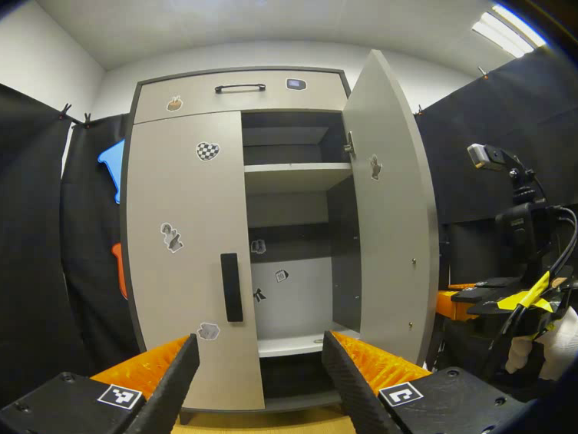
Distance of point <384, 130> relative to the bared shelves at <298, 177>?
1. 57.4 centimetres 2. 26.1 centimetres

2. 26.1 centimetres

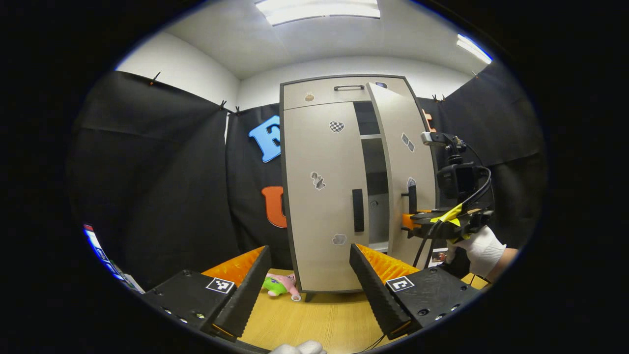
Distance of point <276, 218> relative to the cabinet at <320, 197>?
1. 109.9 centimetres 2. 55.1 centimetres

2. 55.1 centimetres

